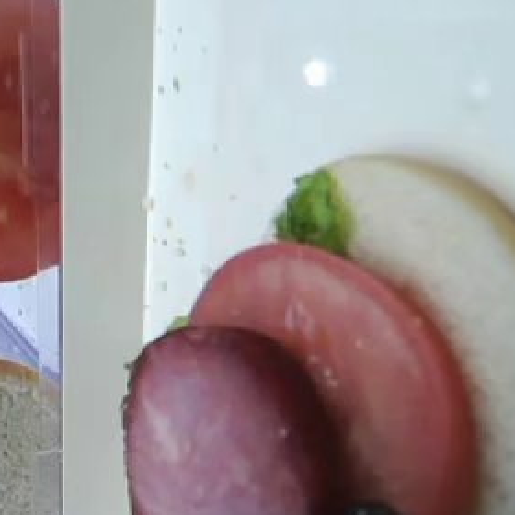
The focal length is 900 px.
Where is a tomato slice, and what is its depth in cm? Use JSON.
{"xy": [381, 363], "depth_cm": 13.9}
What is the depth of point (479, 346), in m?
0.14
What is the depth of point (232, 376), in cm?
14.9
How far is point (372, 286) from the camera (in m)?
0.14
